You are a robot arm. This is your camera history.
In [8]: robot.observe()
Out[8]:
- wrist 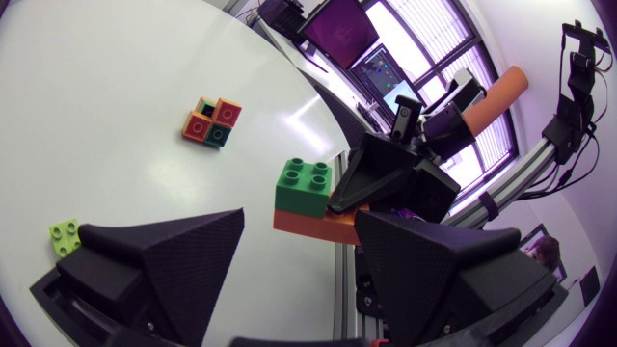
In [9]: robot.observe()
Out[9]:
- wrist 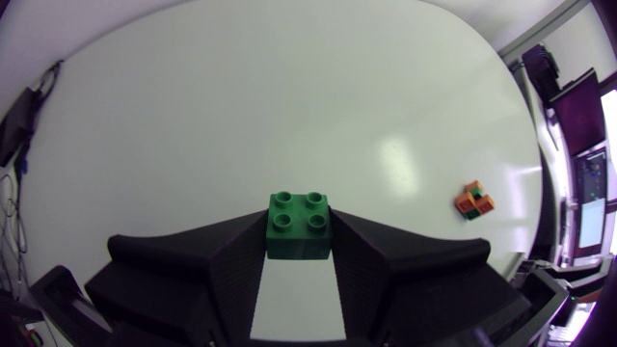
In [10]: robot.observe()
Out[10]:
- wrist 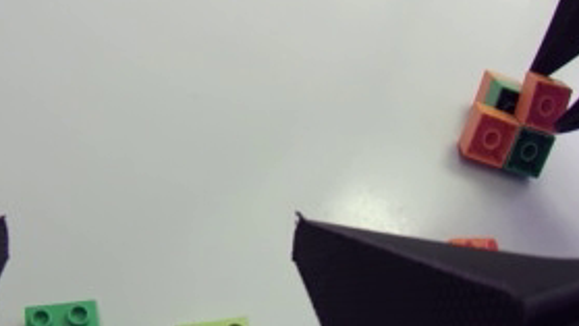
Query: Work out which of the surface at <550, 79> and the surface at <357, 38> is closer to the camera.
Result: the surface at <550, 79>
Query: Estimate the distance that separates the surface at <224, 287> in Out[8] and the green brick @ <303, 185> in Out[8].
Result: roughly 153 millimetres
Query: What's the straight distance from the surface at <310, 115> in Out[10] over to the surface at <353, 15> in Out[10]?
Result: roughly 130 millimetres
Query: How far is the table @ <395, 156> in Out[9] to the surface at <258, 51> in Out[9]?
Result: roughly 284 millimetres
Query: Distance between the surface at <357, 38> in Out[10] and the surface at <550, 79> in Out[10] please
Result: roughly 156 millimetres
